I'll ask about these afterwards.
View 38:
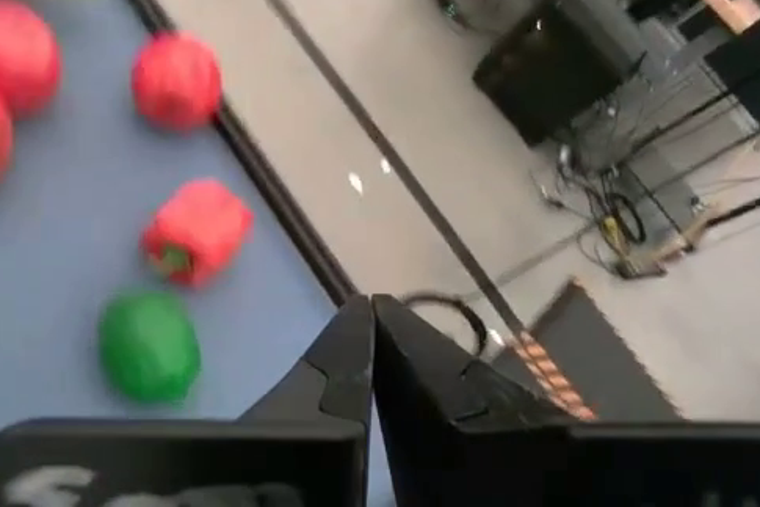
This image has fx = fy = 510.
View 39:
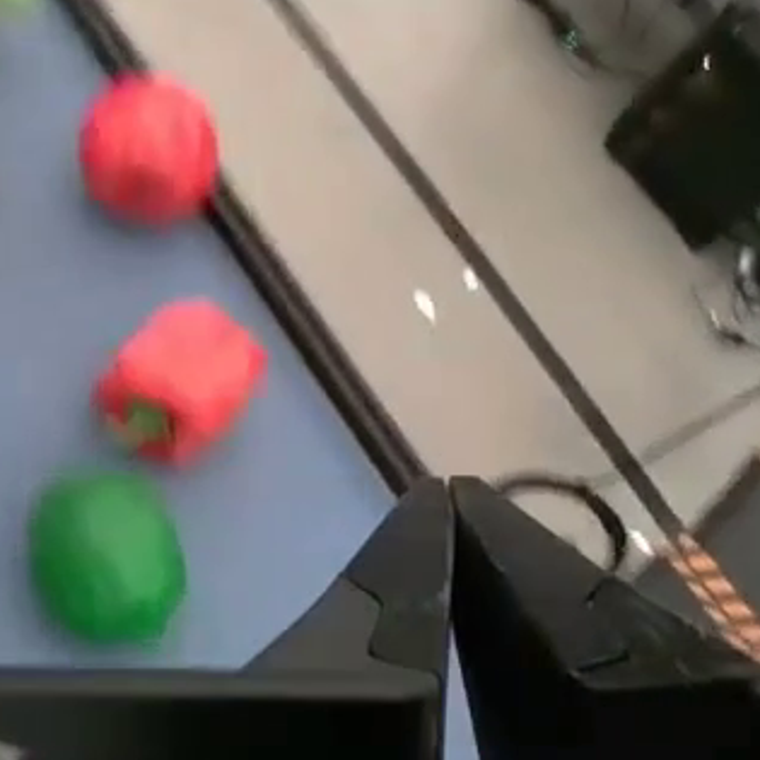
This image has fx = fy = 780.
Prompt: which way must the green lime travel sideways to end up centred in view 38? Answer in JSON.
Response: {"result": "right"}

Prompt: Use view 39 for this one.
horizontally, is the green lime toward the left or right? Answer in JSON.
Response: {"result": "left"}

